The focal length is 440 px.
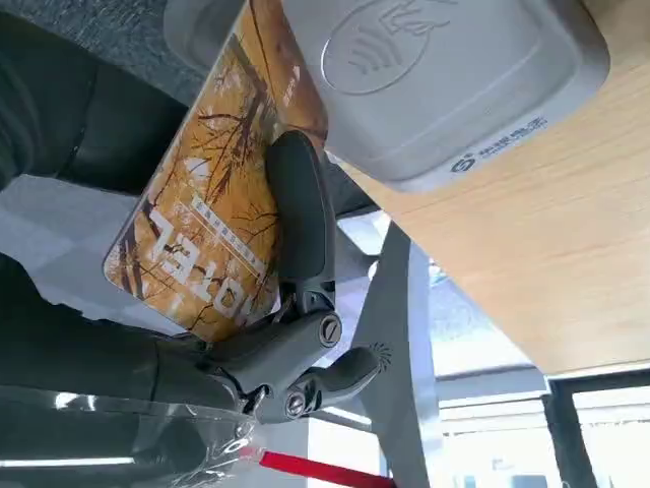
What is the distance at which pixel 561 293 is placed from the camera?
1.133 feet

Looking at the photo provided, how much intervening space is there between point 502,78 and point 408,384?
120.3cm

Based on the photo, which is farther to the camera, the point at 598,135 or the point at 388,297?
the point at 388,297

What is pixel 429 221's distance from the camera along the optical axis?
0.834 feet

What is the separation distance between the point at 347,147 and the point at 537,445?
4278 millimetres

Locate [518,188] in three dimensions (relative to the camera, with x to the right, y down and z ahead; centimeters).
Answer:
(9.6, -2.8, 22.6)

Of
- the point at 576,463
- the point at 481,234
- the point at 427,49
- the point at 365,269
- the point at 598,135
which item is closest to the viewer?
the point at 427,49

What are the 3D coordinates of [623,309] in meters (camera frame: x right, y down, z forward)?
(0.246, 0.054, 0.376)

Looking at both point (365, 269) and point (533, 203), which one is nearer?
point (533, 203)

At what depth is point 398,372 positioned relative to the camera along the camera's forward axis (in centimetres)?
127.2

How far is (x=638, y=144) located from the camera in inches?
7.88

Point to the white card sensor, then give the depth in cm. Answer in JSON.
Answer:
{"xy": [434, 72], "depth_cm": 12.9}

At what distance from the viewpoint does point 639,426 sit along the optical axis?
11.421 ft

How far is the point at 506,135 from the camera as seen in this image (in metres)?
0.155

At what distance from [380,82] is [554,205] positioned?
155 millimetres

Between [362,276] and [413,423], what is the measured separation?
91.2 cm

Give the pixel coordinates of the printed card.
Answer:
[211,202]

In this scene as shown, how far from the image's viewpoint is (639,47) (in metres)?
0.157

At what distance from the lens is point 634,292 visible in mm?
345
